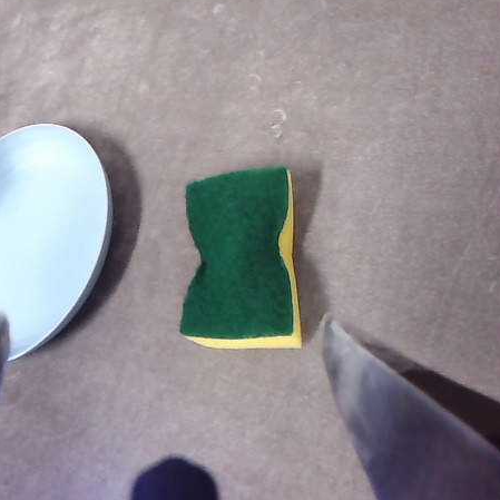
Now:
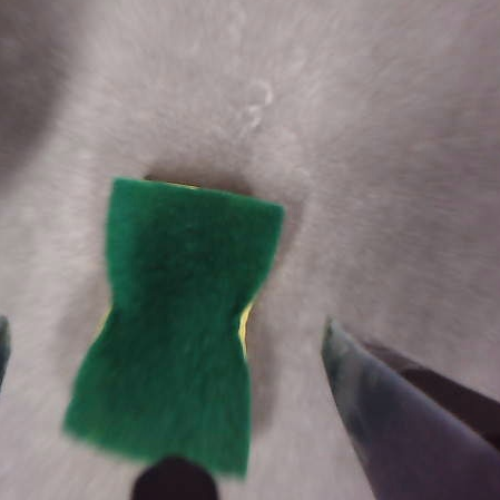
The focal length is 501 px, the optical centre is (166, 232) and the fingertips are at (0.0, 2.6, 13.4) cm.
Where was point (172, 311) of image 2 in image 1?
[228, 245]
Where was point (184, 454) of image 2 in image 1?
[249, 325]
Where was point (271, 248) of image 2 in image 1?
[283, 193]
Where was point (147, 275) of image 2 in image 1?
[211, 231]
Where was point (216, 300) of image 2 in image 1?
[254, 231]
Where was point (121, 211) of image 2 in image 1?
[190, 200]
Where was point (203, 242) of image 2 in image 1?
[238, 200]
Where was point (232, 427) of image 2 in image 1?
[276, 300]
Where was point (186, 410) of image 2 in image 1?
[248, 300]
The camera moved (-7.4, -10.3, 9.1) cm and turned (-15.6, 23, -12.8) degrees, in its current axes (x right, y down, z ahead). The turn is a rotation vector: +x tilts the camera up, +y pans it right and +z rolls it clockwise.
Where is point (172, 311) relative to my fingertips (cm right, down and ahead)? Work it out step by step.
In image 1: (228, 245)
Lens distortion: small
Without the rotation = (228, 245) rotated by (15.6, -23, 12.8) degrees = (34, 94)
Shift in y = 94 - 311 = -217 px
Pixels from centre = 94 - 232 = -138 px
Depth = (focal length * move down - pixels from centre * move ahead) / shift = (501 * (-10.3) - (-138) * 9.1) / (-217) = (-5160.3 - (-1255.8)) / (-217) = -3904.5 / (-217) = 18.0 cm
Right of the camera = (x - centre x) * depth / focal length = (172 - 166) * 18.0 / 501 = 0.2 cm
Down from the camera = (y - centre y) * depth / focal length = (311 - 232) * 18.0 / 501 = 2.8 cm
Offset = (right, down, depth) - fingertips = (0.2, 2.8, 18.0) - (0.0, 2.6, 13.4) = (0.2, 0.2, 4.6) cm
Between the fingers? no
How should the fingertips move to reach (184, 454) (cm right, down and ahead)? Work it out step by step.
In image 1: (249, 325)
Lens distortion: small
Without the rotation = (249, 325) rotated by (15.6, -23, 12.8) degrees = (38, 180)
Shift in y = 180 - 454 = -274 px
Pixels from centre = 180 - 232 = -52 px
Depth = (focal length * move down - pixels from centre * move ahead) / shift = (501 * (-10.3) - (-52) * 9.1) / (-274) = (-5160.3 - (-473.2)) / (-274) = -4687.1 / (-274) = 17.1 cm
Right of the camera = (x - centre x) * depth / focal length = (184 - 166) * 17.1 / 501 = 0.6 cm
Down from the camera = (y - centre y) * depth / focal length = (454 - 232) * 17.1 / 501 = 7.6 cm
Offset = (right, down, depth) - fingertips = (0.6, 7.6, 17.1) - (0.0, 2.6, 13.4) = (0.6, 5.0, 3.7) cm
Between the fingers? no
